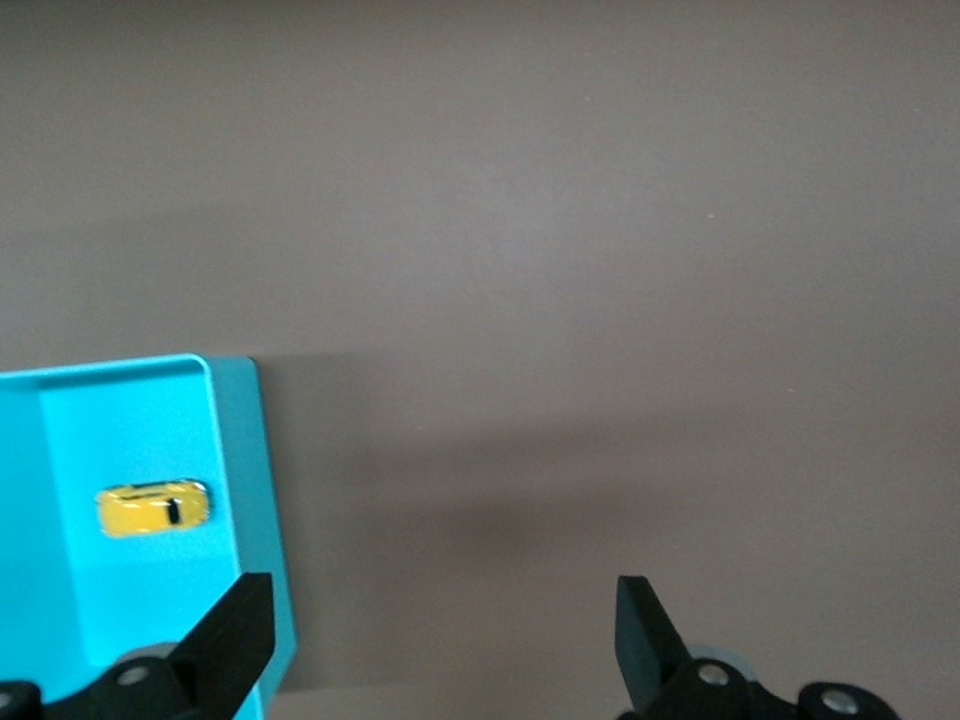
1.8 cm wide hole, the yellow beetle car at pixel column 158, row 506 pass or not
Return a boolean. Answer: false
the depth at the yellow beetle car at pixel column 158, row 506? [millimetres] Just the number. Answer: 529
